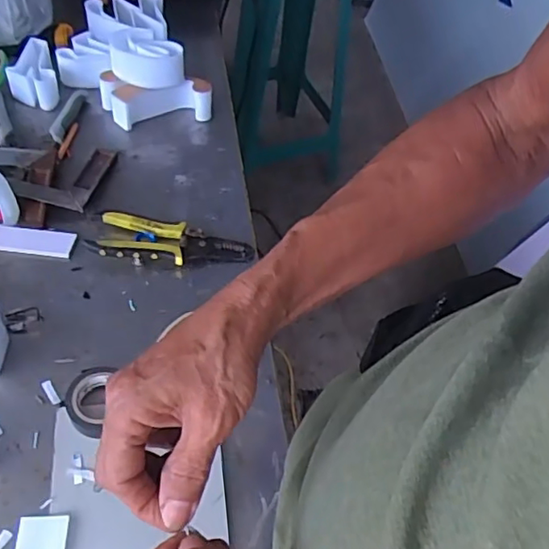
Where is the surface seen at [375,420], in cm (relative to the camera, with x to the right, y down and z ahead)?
(5.1, 7.5, 30.2)

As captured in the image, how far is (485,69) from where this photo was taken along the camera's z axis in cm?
253.4

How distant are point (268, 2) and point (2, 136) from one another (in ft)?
3.38

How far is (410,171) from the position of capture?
0.38 m

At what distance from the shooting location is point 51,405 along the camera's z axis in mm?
503

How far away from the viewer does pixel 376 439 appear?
28.9 centimetres

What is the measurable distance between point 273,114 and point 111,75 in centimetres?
129.3

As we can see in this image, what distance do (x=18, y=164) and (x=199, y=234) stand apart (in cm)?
22.9

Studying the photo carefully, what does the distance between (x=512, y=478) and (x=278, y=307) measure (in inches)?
6.13

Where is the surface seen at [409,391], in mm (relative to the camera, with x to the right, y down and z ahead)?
(68, 59, 300)

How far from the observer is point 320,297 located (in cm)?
36.2

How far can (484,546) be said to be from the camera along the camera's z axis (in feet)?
0.73

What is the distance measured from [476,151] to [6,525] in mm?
434

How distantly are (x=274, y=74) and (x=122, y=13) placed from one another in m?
1.04

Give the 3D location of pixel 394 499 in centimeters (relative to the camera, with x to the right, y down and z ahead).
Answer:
(4.9, 9.2, 24.0)

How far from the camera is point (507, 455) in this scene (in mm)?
225

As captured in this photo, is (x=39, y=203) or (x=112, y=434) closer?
(x=112, y=434)

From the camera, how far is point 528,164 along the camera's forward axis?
0.40 m

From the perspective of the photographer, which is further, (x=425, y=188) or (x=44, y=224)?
(x=44, y=224)

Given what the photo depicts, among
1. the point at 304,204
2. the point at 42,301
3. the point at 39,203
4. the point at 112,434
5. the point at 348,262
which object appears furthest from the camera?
the point at 304,204

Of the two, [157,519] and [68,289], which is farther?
[68,289]

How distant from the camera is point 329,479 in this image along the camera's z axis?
305mm

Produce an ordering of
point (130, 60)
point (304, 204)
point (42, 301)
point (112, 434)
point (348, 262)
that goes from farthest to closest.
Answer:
point (304, 204) > point (130, 60) > point (42, 301) > point (348, 262) > point (112, 434)
